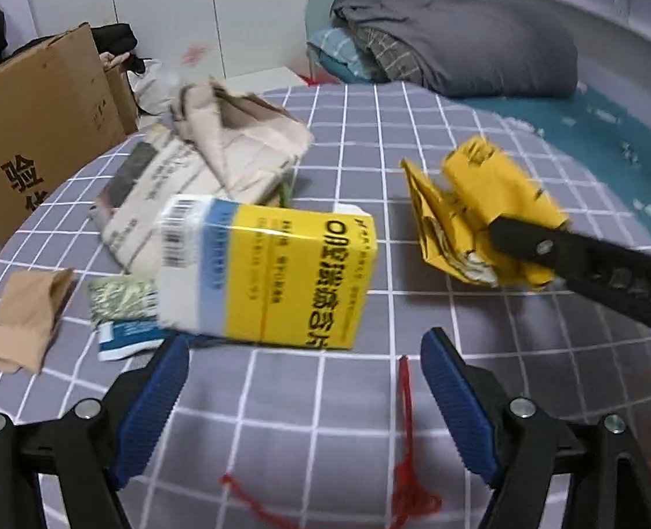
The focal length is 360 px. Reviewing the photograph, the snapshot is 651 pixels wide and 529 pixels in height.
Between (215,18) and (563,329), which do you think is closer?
(563,329)

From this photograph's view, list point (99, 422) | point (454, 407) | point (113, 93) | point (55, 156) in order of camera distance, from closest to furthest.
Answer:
point (99, 422)
point (454, 407)
point (55, 156)
point (113, 93)

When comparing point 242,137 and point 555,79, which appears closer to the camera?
point 242,137

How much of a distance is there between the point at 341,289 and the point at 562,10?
1852 mm

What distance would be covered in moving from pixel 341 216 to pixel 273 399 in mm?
88

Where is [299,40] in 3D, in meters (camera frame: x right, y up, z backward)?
(-0.099, 0.944, -1.298)

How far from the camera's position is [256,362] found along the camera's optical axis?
16.4 cm

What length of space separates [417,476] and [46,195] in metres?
0.983

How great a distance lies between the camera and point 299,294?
0.493 feet

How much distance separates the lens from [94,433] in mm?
61

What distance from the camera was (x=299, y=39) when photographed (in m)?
1.295

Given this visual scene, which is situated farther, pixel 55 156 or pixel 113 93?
pixel 113 93

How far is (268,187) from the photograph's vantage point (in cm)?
20.2

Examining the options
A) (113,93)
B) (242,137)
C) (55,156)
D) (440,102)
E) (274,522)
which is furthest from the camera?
(113,93)

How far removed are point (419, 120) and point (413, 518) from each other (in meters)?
0.319

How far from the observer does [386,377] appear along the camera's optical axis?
0.516ft

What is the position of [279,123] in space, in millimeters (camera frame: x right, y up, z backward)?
(-29, 92, -219)

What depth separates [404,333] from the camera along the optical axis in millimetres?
172

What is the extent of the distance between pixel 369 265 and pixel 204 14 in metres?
1.428

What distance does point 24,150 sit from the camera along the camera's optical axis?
0.592m

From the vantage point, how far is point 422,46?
33.73 inches

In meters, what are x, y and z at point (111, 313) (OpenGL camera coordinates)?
(-0.118, -0.029, -0.171)

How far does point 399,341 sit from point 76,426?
142mm
